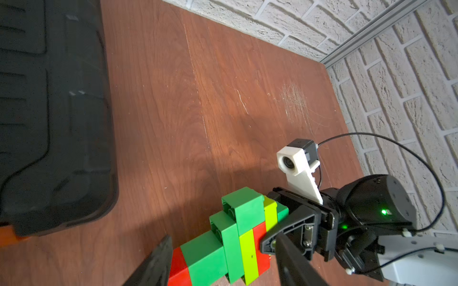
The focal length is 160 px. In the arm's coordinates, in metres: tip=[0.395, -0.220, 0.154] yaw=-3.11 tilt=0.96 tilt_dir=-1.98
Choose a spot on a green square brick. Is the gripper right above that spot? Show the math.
Green square brick: pixel (202, 250)
Spot straight below the gripper: (169, 224)
Gap right in the picture: about 0.020 m
Gap up in the picture: about -0.020 m
Picture right, in the arm's axes = (cos(yaw), sin(yaw)) = (cos(-3.11), sin(-3.11)) = (-1.000, -0.032)
Picture up, in the arm's axes = (-sin(yaw), cos(yaw)) = (0.032, -1.000)
Move = gap right * picture right + gap up * picture up = 0.020 * (-1.000, -0.032) + (-0.020) * (0.032, -1.000) = (-0.021, 0.019) m
Goal = tip + move = (0.395, -0.220) + (-0.021, 0.019) = (0.374, -0.201) m
Distance to move = sqrt((-0.021)^2 + 0.019^2) = 0.028 m
Lined up (within 0.02 m)? 0.028 >= 0.02, so no
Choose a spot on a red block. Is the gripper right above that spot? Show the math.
Red block: pixel (179, 274)
Spot straight below the gripper: (169, 224)
Gap right in the picture: about -0.003 m
Gap up in the picture: about -0.035 m
Picture right, in the arm's axes = (cos(yaw), sin(yaw)) = (cos(-3.11), sin(-3.11)) = (-1.000, -0.032)
Picture up, in the arm's axes = (-sin(yaw), cos(yaw)) = (0.032, -1.000)
Move = gap right * picture right + gap up * picture up = -0.003 * (-1.000, -0.032) + (-0.035) * (0.032, -1.000) = (0.002, 0.035) m
Goal = tip + move = (0.395, -0.220) + (0.002, 0.035) = (0.397, -0.185) m
Distance to move = sqrt(0.002^2 + 0.035^2) = 0.035 m
Lined up (within 0.02 m)? 0.035 >= 0.02, so no
